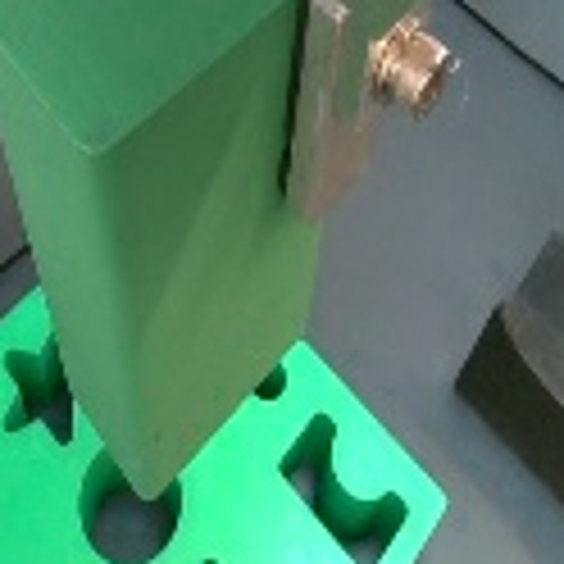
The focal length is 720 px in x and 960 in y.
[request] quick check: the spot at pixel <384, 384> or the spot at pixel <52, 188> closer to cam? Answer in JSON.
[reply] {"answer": "spot at pixel <52, 188>"}
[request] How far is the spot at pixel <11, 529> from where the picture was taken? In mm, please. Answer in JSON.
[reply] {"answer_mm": 348}
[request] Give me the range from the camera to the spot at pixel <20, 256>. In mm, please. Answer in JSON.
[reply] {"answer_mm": 470}
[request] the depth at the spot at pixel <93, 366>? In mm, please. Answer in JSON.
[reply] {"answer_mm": 164}
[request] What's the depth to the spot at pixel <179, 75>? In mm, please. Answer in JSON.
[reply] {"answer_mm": 110}
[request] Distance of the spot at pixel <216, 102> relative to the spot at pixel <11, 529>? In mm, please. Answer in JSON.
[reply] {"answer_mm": 287}
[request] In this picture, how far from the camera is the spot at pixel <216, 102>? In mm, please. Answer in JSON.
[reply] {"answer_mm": 118}
